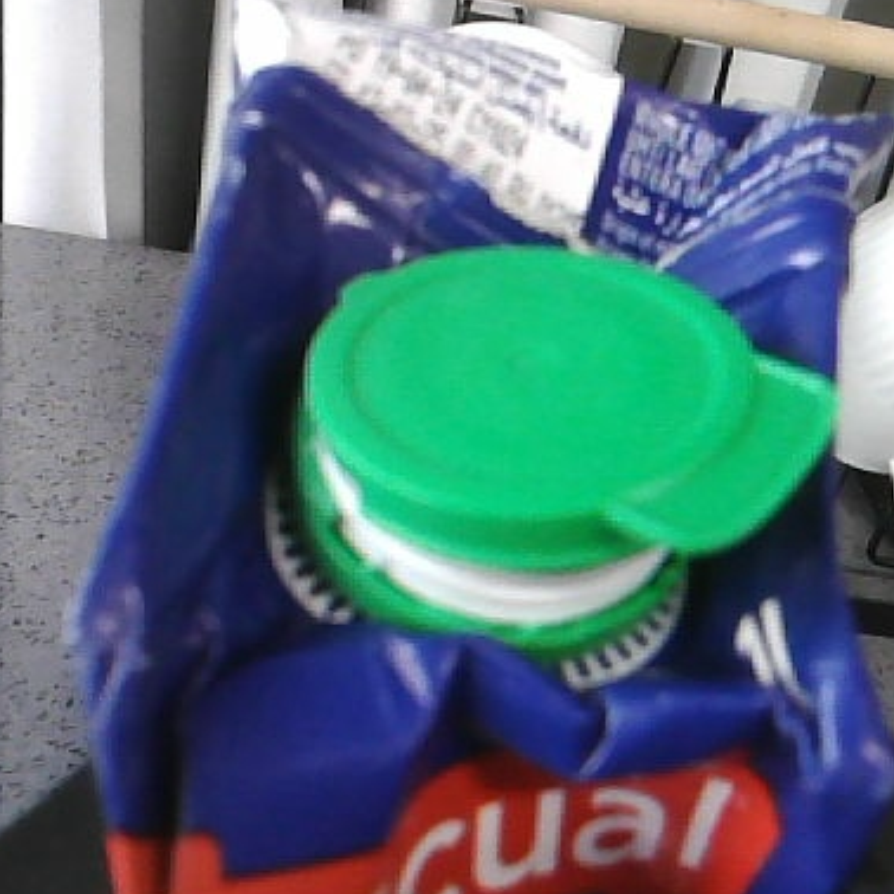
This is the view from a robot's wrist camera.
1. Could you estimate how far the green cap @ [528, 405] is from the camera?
Approximately 6.9 cm
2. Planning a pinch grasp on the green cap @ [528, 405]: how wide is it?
Approximately 3.2 cm
